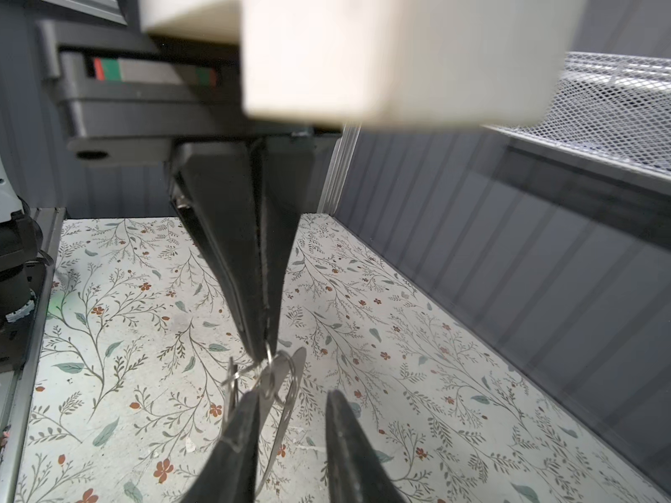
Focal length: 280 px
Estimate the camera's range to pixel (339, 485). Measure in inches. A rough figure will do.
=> 3
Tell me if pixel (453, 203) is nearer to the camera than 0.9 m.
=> Yes.
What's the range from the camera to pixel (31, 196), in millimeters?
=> 503
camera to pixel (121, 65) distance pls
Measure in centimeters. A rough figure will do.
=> 7
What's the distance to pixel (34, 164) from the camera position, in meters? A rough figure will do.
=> 0.48
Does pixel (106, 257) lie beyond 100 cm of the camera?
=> No.
